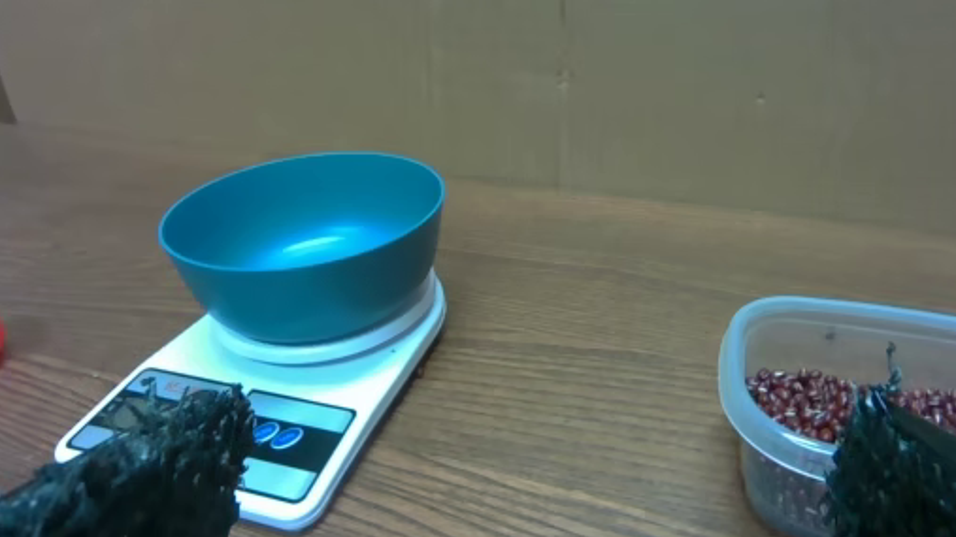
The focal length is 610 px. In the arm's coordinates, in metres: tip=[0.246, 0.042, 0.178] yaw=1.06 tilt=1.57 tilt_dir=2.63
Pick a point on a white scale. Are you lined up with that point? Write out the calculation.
White scale: at (321, 389)
Going straight down, the gripper lands: below the picture
Offset right in the picture ≈ -0.127 m
Offset up in the picture ≈ 0.194 m
Picture right, in the arm's axes = (cos(yaw), sin(yaw)) = (cos(1.06), sin(1.06)) = (0.489, 0.872)
Picture up, in the arm's axes = (-sin(yaw), cos(yaw)) = (-0.872, 0.489)
Move = offset right * picture right + offset up * picture up = -0.127 * (0.489, 0.872) + 0.194 * (-0.872, 0.489) = (-0.231, -0.016) m
New position = tip + move = (0.246, 0.042) + (-0.231, -0.016) = (0.015, 0.026) m
Distance to move = sqrt((-0.231)^2 + (-0.016)^2) = 0.232 m
Lined up (within 0.02 m)? 0.232 >= 0.02, so no
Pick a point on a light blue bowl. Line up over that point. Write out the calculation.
Light blue bowl: at (300, 240)
Going straight down, the gripper lands: below the picture
Offset right in the picture ≈ -0.183 m
Offset up in the picture ≈ 0.322 m
Picture right, in the arm's axes = (cos(yaw), sin(yaw)) = (cos(1.06), sin(1.06)) = (0.489, 0.872)
Picture up, in the arm's axes = (-sin(yaw), cos(yaw)) = (-0.872, 0.489)
Move = offset right * picture right + offset up * picture up = -0.183 * (0.489, 0.872) + 0.322 * (-0.872, 0.489) = (-0.370, -0.002) m
New position = tip + move = (0.246, 0.042) + (-0.370, -0.002) = (-0.124, 0.040) m
Distance to move = sqrt((-0.370)^2 + (-0.002)^2) = 0.370 m
Lined up before the move (within 0.02 m)? 0.370 >= 0.02, so no
